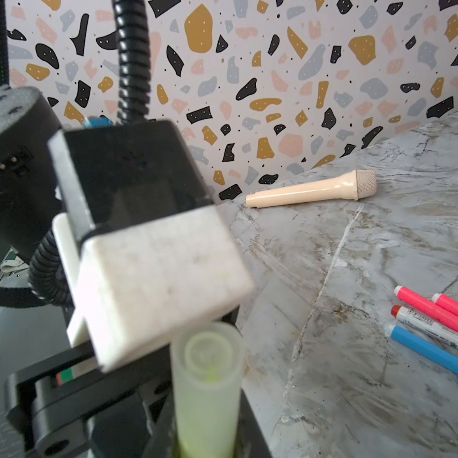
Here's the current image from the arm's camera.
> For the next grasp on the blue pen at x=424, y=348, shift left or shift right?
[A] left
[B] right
B
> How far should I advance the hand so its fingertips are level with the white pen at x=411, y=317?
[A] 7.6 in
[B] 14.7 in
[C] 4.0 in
A
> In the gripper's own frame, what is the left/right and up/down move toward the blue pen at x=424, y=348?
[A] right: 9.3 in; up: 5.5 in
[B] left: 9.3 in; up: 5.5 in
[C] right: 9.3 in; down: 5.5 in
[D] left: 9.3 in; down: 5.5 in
C
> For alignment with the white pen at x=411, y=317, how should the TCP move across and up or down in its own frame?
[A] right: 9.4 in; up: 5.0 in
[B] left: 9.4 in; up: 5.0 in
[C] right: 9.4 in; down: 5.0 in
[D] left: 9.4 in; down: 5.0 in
C
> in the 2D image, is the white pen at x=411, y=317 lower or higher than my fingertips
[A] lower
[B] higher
B
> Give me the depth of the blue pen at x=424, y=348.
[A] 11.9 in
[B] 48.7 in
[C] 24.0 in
A
